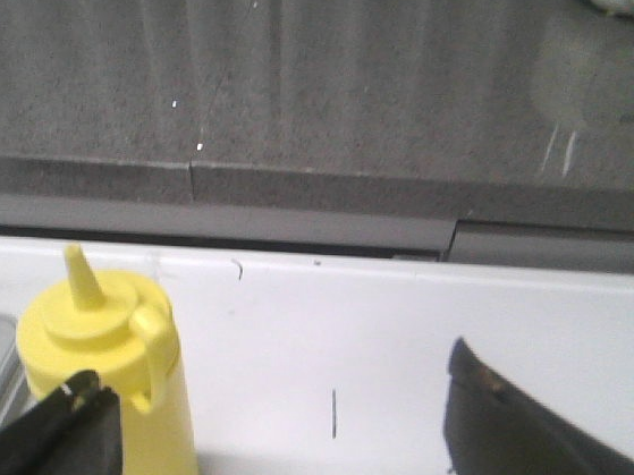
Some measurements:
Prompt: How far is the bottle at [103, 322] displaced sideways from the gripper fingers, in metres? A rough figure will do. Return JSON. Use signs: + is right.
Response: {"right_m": -0.06}

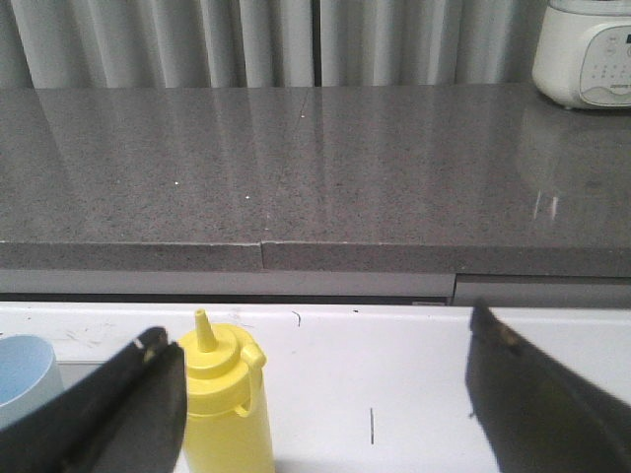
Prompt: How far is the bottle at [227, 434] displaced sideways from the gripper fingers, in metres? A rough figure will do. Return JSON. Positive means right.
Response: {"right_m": -0.06}

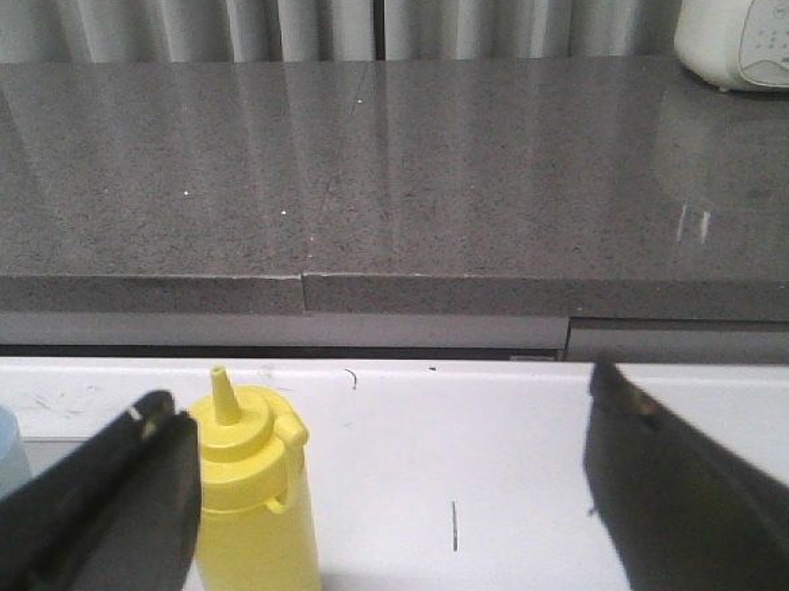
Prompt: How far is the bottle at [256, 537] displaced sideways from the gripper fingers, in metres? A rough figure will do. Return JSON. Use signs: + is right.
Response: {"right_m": -0.06}

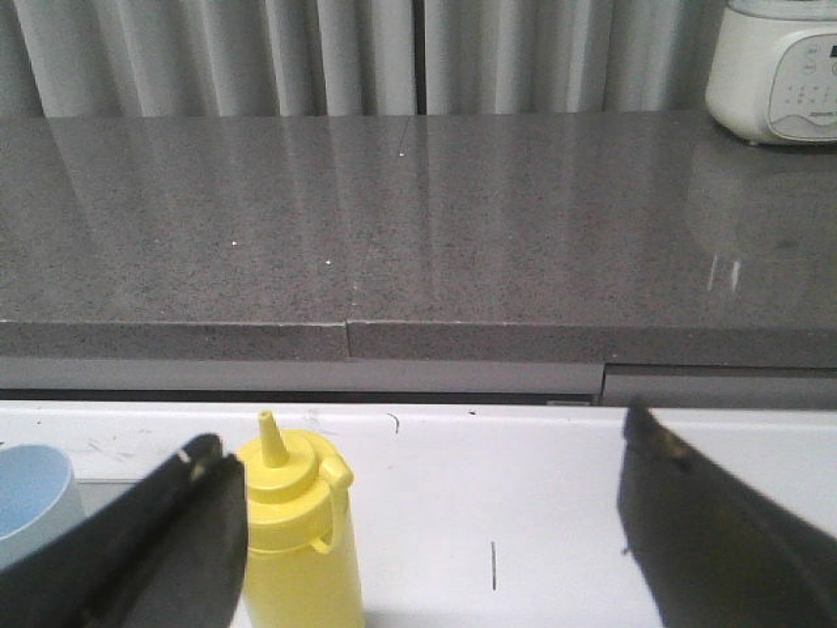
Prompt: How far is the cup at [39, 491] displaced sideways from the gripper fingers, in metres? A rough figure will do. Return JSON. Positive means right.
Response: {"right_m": -0.23}

